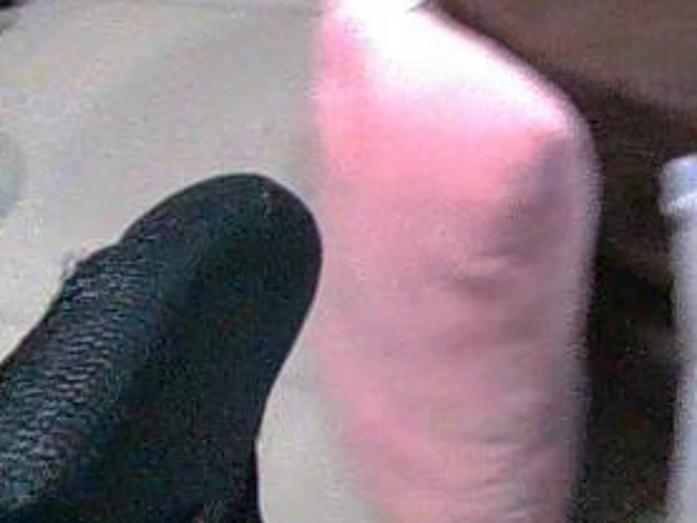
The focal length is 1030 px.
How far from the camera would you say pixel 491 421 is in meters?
0.58

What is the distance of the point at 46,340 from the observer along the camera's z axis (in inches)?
2.86

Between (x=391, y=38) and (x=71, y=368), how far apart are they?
1.787 ft

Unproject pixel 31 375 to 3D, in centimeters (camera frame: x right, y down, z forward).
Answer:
(-1.9, 0.7, 7.0)

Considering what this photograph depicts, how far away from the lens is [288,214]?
0.316 feet

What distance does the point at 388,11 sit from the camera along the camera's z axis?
61.3 centimetres

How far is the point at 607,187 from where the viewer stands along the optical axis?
55.9 centimetres

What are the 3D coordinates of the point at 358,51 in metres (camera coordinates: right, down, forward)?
(0.006, -0.125, 0.612)

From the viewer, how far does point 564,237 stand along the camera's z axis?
502mm

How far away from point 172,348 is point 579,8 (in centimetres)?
48.8

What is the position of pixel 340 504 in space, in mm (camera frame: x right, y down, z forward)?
(-2, 176, 784)

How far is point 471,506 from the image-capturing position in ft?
2.04

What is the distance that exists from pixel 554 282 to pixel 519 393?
0.259 ft

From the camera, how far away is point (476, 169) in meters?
0.51

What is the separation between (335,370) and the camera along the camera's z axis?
709 mm
